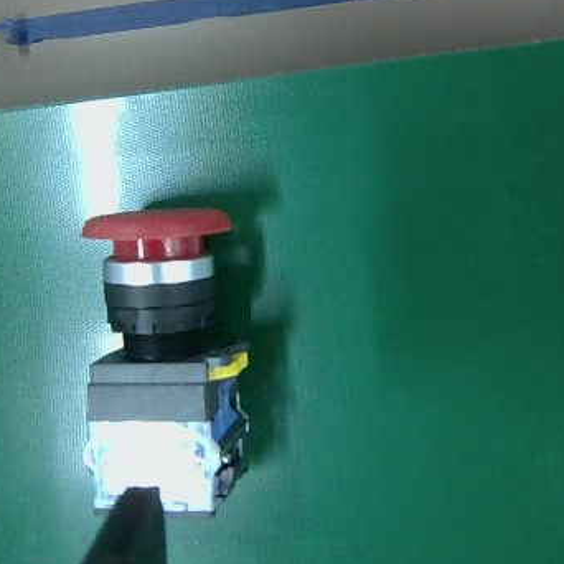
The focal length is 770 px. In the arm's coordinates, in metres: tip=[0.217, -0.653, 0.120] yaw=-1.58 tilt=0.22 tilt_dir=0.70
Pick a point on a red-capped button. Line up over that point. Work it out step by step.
Red-capped button: pixel (164, 235)
Spot straight below the gripper: (396, 449)
Error right in the image ≈ -0.059 m
Error up in the image ≈ 0.059 m
Image right, in the arm's axes = (cos(yaw), sin(yaw)) = (cos(-1.58), sin(-1.58)) = (-0.009, -1.000)
Image up, in the arm's axes = (-sin(yaw), cos(yaw)) = (1.000, -0.009)
Move = error right × image right + error up × image up = -0.059 × (-0.009, -1.000) + 0.059 × (1.000, -0.009) = (0.060, 0.058) m
New position = tip + move = (0.217, -0.653) + (0.060, 0.058) = (0.277, -0.595) m
Length of the move = √(0.060² + 0.058²) = 0.083 m
Already lined up (within 0.02 m)? 0.083 ≥ 0.02, so no
